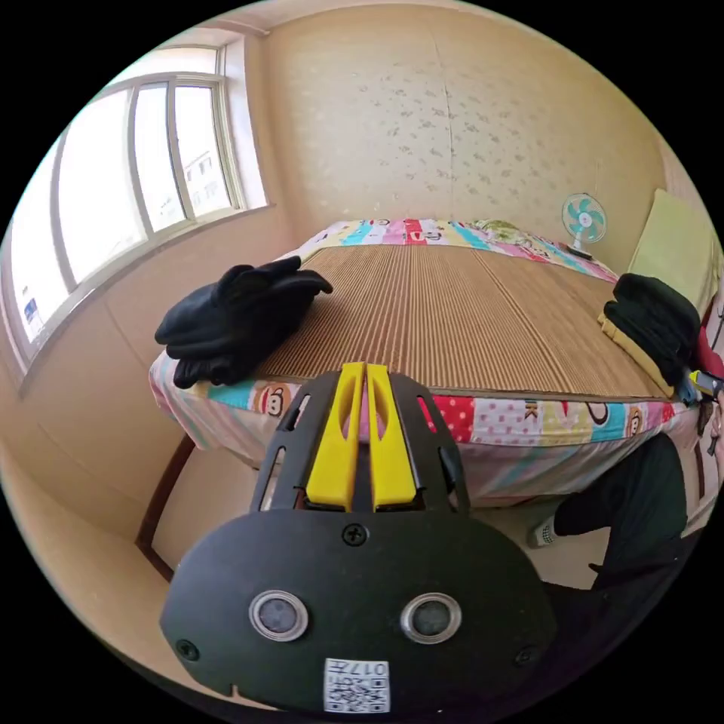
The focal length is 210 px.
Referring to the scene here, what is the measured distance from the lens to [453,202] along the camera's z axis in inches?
44.08

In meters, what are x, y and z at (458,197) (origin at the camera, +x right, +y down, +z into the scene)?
(0.634, -1.180, 1.083)

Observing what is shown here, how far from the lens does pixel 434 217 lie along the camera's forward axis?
1.236m

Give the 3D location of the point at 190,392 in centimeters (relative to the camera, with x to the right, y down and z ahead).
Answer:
(-36.1, 4.6, 34.9)

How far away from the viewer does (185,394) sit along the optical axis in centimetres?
35.5

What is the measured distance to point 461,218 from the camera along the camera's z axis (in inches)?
46.68

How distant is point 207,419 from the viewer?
1.297ft

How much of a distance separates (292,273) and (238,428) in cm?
33.2

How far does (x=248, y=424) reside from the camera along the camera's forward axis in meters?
0.348

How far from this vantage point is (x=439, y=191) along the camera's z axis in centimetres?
108.8

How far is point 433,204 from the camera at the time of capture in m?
1.170

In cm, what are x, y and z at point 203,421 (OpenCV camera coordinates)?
(-38.8, 12.4, 41.3)

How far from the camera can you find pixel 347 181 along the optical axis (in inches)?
45.97

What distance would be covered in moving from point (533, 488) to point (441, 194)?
1649 millimetres

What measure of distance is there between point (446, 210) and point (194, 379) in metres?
1.670
